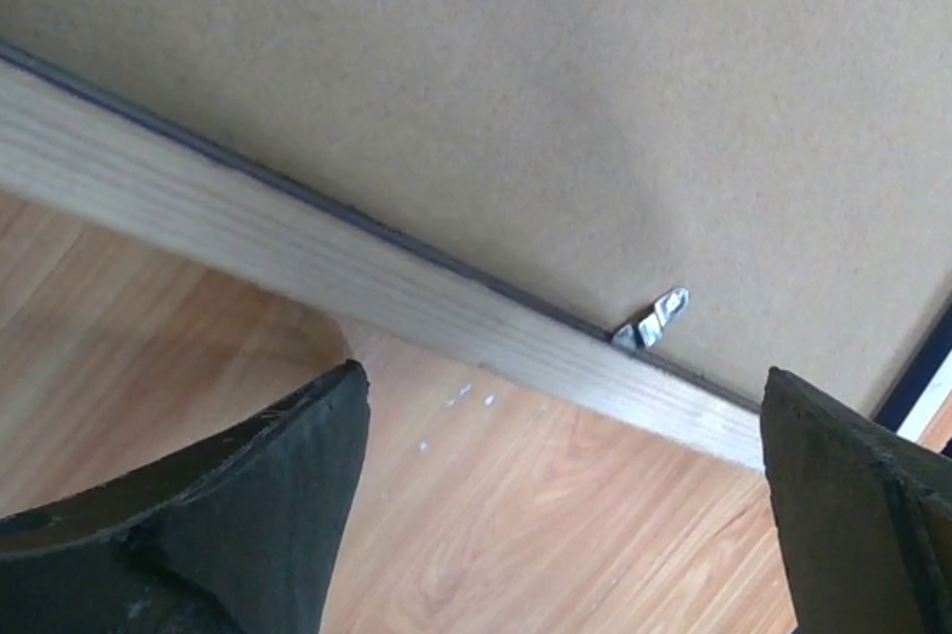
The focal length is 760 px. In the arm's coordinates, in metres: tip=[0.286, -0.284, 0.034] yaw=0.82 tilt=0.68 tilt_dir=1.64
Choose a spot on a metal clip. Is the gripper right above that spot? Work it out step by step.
Metal clip: at (640, 334)
Where the gripper would land: (520, 342)
Offset right in the image ≈ 0.035 m
Offset up in the image ≈ -0.008 m
Image right, in the arm's axes = (cos(yaw), sin(yaw)) = (cos(0.82), sin(0.82)) = (0.682, 0.731)
Image up, in the arm's axes = (-sin(yaw), cos(yaw)) = (-0.731, 0.682)
Move = offset right * image right + offset up * image up = 0.035 * (0.682, 0.731) + (-0.008) * (-0.731, 0.682) = (0.030, 0.020) m
Goal = tip + move = (0.286, -0.284) + (0.030, 0.020) = (0.316, -0.264) m
Length of the move = sqrt(0.030^2 + 0.020^2) = 0.036 m
Lined up (within 0.02 m)? 0.036 >= 0.02, so no
